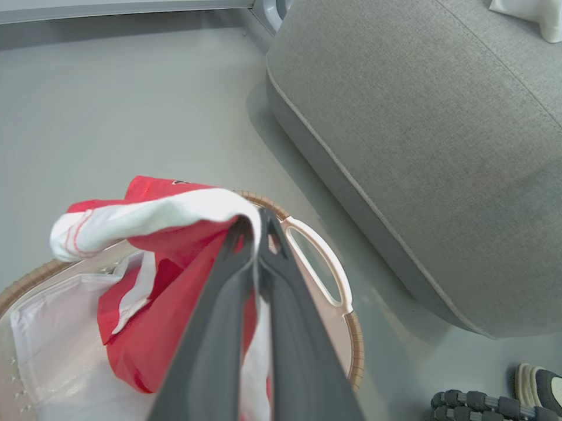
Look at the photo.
[request] Is it the case that the surface at column 554, row 311 lies farther from the camera than the surface at column 548, row 130? Answer yes or no.
[reply] yes
[request] Say the depth of the large grey fabric-upholstered seat seen at column 458, row 176. [mm] Just the number.
[reply] 338
[request] For the surface at column 113, row 154 and the surface at column 16, row 360, how much farther from the camera is the first? [mm] Just the number.
[reply] 217
